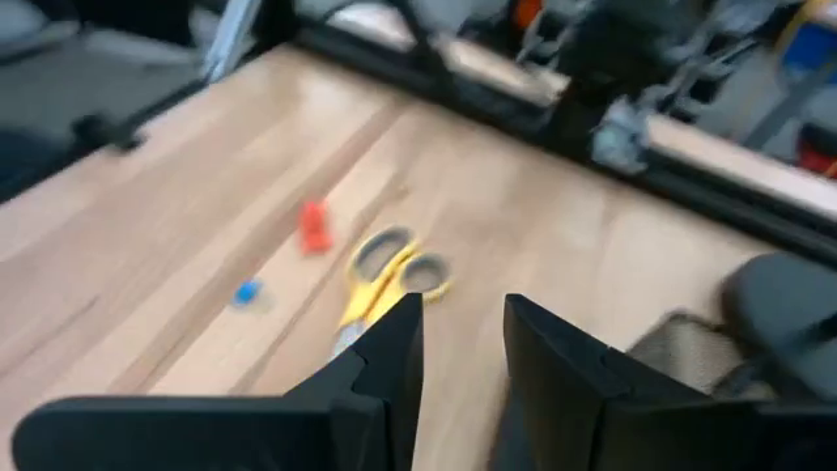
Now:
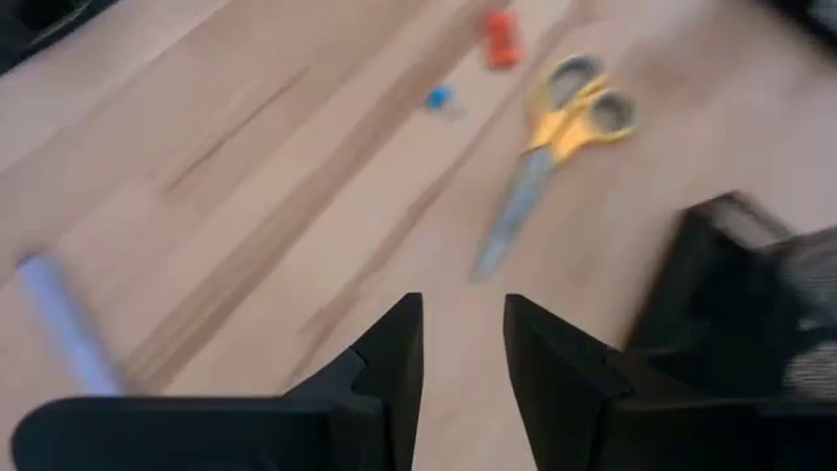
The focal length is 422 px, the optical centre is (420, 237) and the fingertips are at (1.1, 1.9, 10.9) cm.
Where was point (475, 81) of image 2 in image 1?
[287, 269]
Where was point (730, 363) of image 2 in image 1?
out of view
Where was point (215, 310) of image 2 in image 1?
out of view
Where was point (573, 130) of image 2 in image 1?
[385, 296]
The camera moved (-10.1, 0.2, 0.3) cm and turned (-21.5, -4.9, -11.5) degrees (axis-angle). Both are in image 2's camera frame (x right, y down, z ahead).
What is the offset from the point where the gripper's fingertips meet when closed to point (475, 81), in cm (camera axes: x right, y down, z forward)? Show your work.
In image 1: (287, 269)
Lens distortion: small
Corrected for the turn = (287, 269) rotated by (21.5, 4.9, 11.5) degrees = (332, 84)
Parallax in x = 332 − 475 = -143 px
Pixels from centre = 332 − 420 = -88 px
Depth = (focal length × move right − pixels from centre × move ahead) / parallax = (422 × (-10.1) − (-88) × 0.3) / (-143) = (-4262.2 − (-26.4)) / (-143) = -4235.8 / (-143) = 29.6 cm
Right of the camera = (x − centre x) × depth / focal length = (475 − 420) × 29.6 / 422 = 3.9 cm
Down from the camera = (y − centre y) × depth / focal length = (81 − 237) × 29.6 / 422 = -10.9 cm
Offset = (right, down, depth) − fingertips = (3.9, -10.9, 29.6) − (1.1, 1.9, 10.9) = (2.8, -12.8, 18.7) cm
Between the fingers? no
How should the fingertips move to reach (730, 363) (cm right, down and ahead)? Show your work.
In image 1: out of view, so can't triangulate
Depth by eye ≈ 26.2 cm
Right of the camera ≈ 19.5 cm
Down from the camera ≈ 7.9 cm
Offset = (right, down, depth) − fingertips = (19.5, 7.9, 26.2) − (1.1, 1.9, 10.9) = (18.4, 6.0, 15.3) cm
Between the fingers? no
